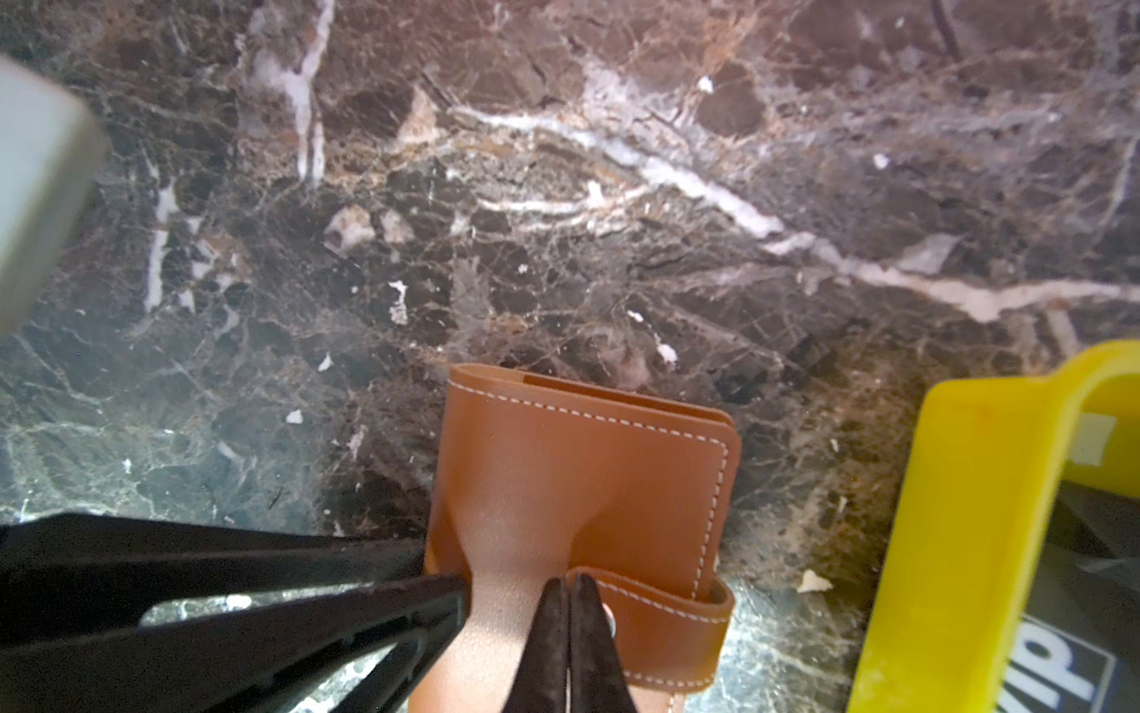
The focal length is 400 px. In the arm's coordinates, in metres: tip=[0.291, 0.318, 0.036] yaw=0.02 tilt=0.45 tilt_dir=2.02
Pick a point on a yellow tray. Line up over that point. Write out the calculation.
Yellow tray: pixel (962, 494)
Where the gripper would land: (577, 547)
Offset right in the picture ~ 0.080 m
Offset up in the picture ~ 0.028 m
Picture right, in the arm's axes = (cos(yaw), sin(yaw)) = (cos(0.02), sin(0.02)) = (1.000, 0.020)
Picture up, in the arm's axes = (-sin(yaw), cos(yaw)) = (-0.020, 1.000)
Move = offset right * picture right + offset up * picture up = 0.080 * (1.000, 0.020) + 0.028 * (-0.020, 1.000) = (0.079, 0.030) m
New position = tip + move = (0.291, 0.318) + (0.079, 0.030) = (0.370, 0.348) m
Length of the move = sqrt(0.079**2 + 0.030**2) = 0.085 m
Already lined up (within 0.02 m)? 0.085 >= 0.02, so no
